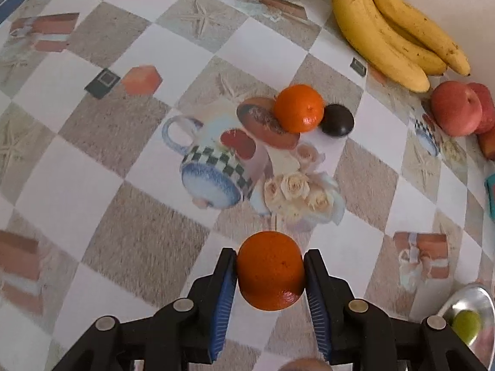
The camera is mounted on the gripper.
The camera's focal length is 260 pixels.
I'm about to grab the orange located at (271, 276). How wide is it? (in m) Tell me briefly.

About 0.028 meters.

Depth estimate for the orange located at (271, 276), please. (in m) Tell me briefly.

Roughly 0.102 meters from the viewpoint.

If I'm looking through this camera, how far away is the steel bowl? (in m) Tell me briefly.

0.216 meters, roughly.

